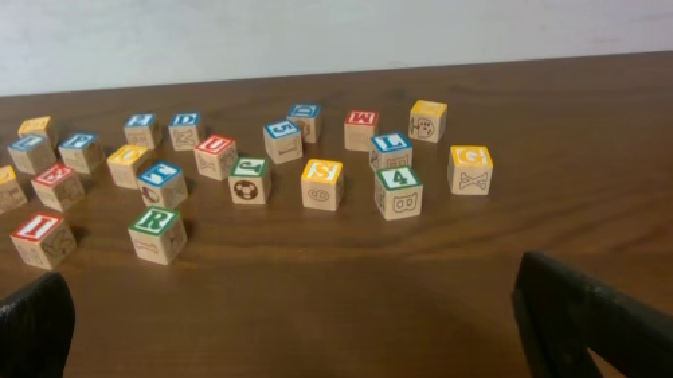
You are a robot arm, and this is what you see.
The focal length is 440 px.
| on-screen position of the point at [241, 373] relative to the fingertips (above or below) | Below. |
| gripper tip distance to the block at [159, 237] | 24.2 cm. |
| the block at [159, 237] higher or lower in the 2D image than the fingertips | Higher. |
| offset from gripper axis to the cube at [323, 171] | 3.3 cm to the right; 10.1 cm down. |
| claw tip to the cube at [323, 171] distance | 27.1 cm. |
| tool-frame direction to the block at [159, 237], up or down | Down. |
